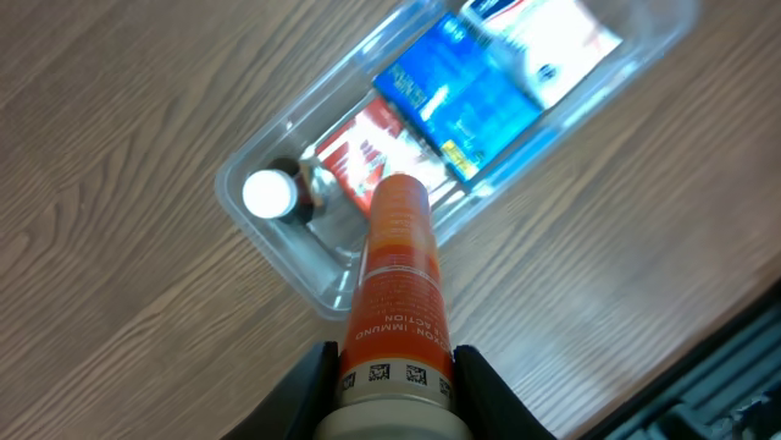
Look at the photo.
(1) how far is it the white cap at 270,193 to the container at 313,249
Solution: 12 centimeters
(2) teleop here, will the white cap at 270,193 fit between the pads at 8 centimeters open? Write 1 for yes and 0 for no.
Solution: 1
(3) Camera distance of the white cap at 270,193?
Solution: 24 centimeters
